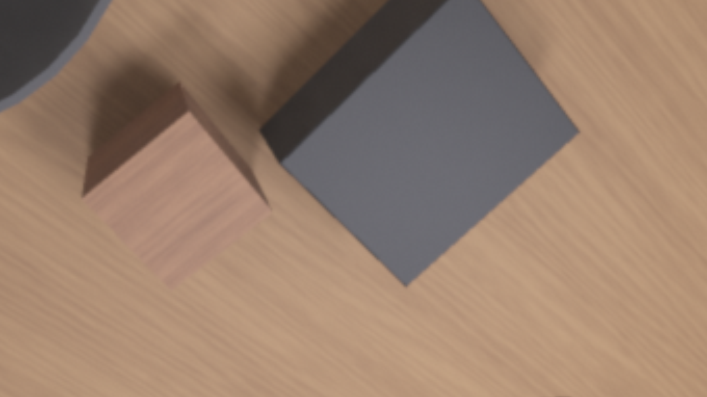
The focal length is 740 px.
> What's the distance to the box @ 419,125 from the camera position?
280mm
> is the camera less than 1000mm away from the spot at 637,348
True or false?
True
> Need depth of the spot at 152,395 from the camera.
342mm
